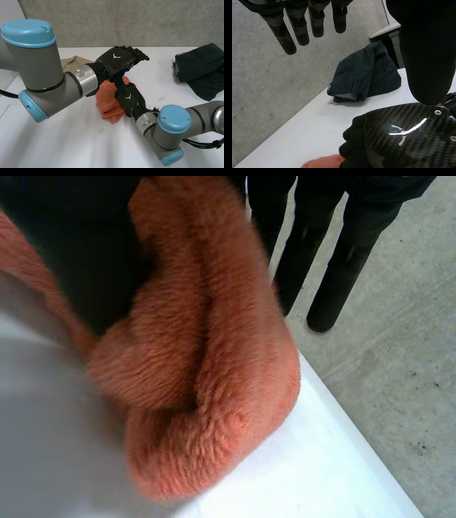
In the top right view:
Length of the dark garment at pixel (365, 75) (longest side) (inches)? Tell me briefly. Along its longest axis, the dark garment at pixel (365, 75) measures 12.1 in.
How much distance separates the camera from the dark garment at pixel (365, 75) (inches)? Tell me briefly. The estimated depth of the dark garment at pixel (365, 75) from the camera is 19.7 in.
check: width of the dark garment at pixel (365, 75) < 5 in? nope
